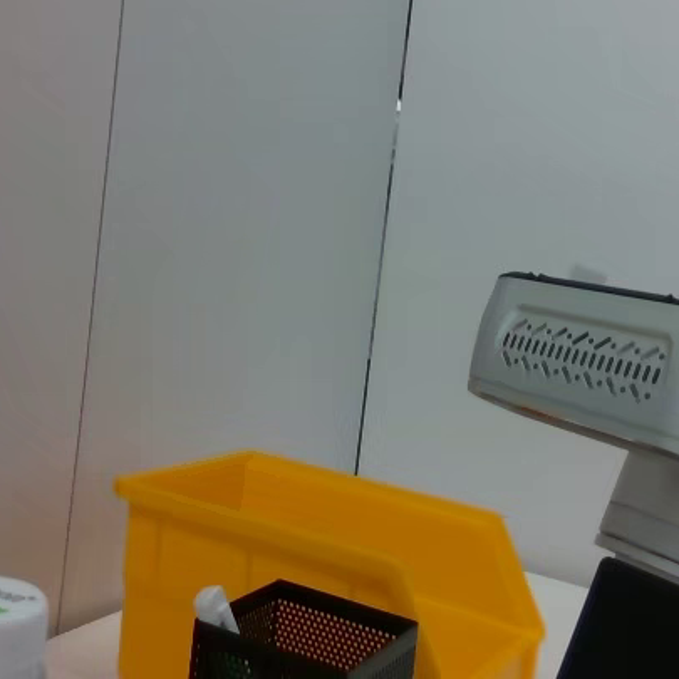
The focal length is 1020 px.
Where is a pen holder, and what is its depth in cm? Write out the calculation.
Pixel: (304, 632)
Opposite edges: (195, 630), (416, 630)
Size in the image = 416 - 195 = 221 px
Physical size ≈ 9.4 cm
Depth = focal length * physical size / size in the image = 1020 * 9.4 / 221 = 43.4 cm
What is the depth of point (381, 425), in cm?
98.5
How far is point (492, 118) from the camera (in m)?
0.94
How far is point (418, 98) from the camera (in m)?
0.97
